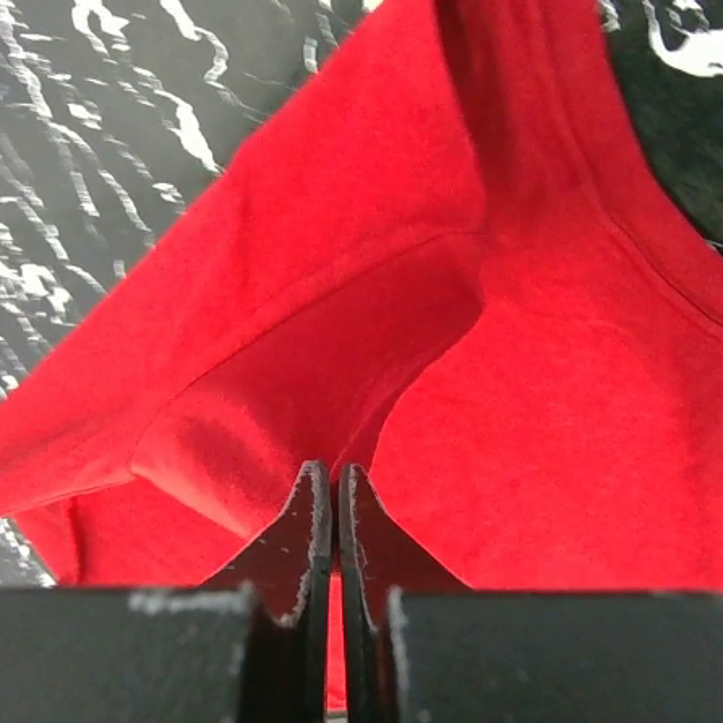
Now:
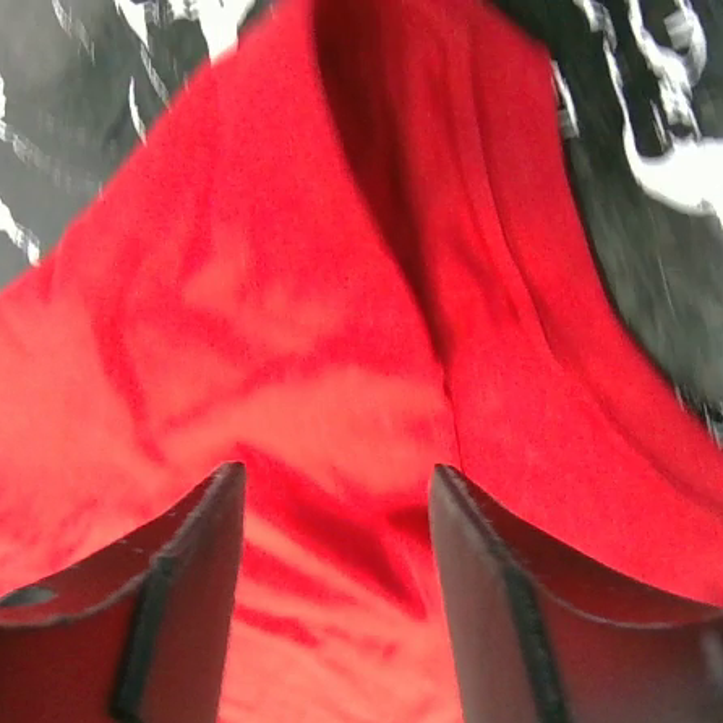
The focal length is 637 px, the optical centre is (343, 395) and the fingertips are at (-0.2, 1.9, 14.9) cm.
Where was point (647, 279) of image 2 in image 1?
[679, 146]
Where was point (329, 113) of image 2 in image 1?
[437, 30]
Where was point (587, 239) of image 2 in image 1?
[628, 113]
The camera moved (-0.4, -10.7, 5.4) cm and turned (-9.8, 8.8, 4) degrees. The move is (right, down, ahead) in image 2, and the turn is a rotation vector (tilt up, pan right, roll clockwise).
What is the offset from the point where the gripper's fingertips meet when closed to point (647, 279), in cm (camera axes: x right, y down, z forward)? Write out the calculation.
In image 1: (679, 146)
Lens distortion: small
Without the rotation = (679, 146) rotated by (9.8, -8.8, -4) degrees = (563, 11)
Disparity in y = 11 - 279 = -268 px
Pixels from centre = 11 - 395 = -384 px
Depth = (focal length * move down - pixels from centre * move ahead) / disparity = (637 * (-10.7) - (-384) * 5.4) / (-268) = (-6815.9 - (-2073.6)) / (-268) = -4742.3 / (-268) = 17.7 cm
Right of the camera = (x - centre x) * depth / focal length = (647 - 343) * 17.7 / 637 = 8.4 cm
Down from the camera = (y - centre y) * depth / focal length = (279 - 395) * 17.7 / 637 = -3.2 cm
From the fingertips = (right, down, depth) - fingertips = (8.4, -3.2, 17.7) - (-0.2, 1.9, 14.9) = (8.6, -5.1, 2.8) cm
Between the fingers? no
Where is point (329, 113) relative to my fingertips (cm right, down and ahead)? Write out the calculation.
In image 1: (437, 30)
Lens distortion: small
Without the rotation = (437, 30) rotated by (9.8, -8.8, -4) degrees = (311, -131)
Disparity in y = -131 - 113 = -244 px
Pixels from centre = -131 - 395 = -526 px
Depth = (focal length * move down - pixels from centre * move ahead) / disparity = (637 * (-10.7) - (-526) * 5.4) / (-244) = (-6815.9 - (-2840.4)) / (-244) = -3975.5 / (-244) = 16.3 cm
Right of the camera = (x - centre x) * depth / focal length = (329 - 343) * 16.3 / 637 = -0.4 cm
Down from the camera = (y - centre y) * depth / focal length = (113 - 395) * 16.3 / 637 = -7.2 cm
From the fingertips = (right, down, depth) - fingertips = (-0.4, -7.2, 16.3) - (-0.2, 1.9, 14.9) = (-0.2, -9.1, 1.4) cm
Between the fingers? no
